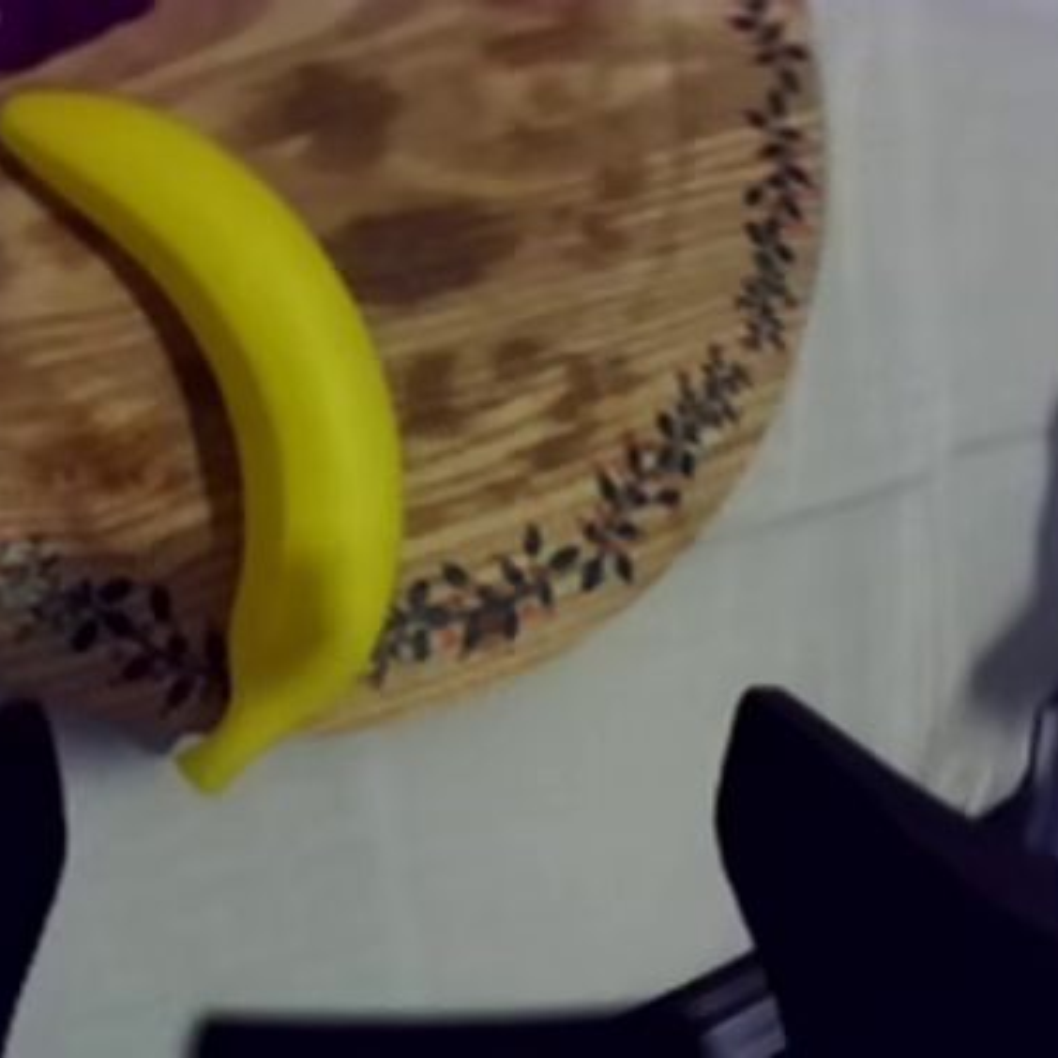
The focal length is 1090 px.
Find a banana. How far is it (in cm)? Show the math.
Position in the image: (279, 423)
Edge pixels: (143, 104), (323, 711)
Apparent span = sqrt((323 - 143)^2 + (711 - 104)^2) = 633 px
Real span: about 14.2 cm
Distance from the camera = focal length * real span / apparent span = 1090 * 14.2 / 633 = 24.5 cm
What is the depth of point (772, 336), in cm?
31.0
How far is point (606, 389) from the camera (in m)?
0.293
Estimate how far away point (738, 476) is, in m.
0.307
